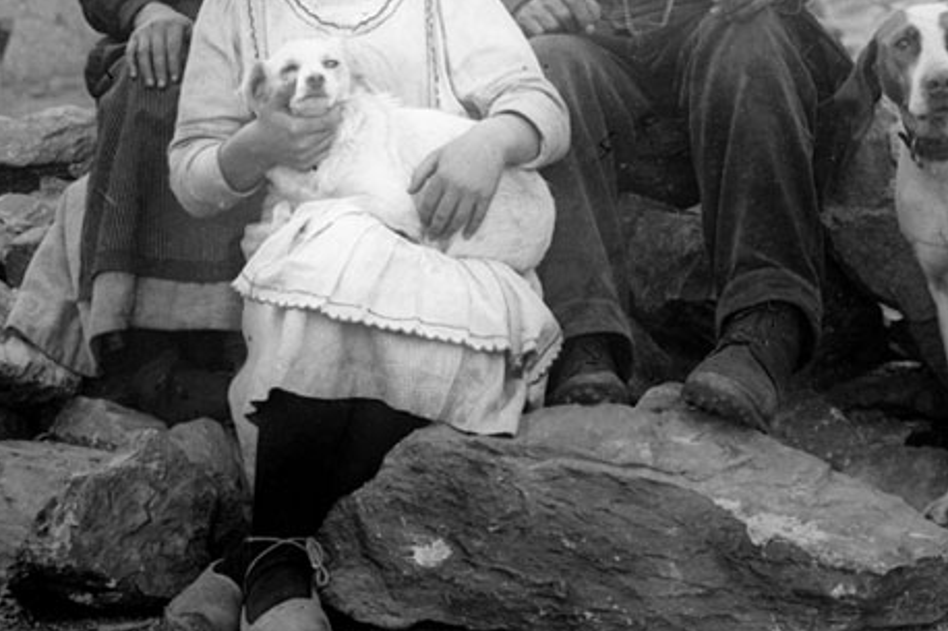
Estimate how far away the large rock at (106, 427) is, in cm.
349.0
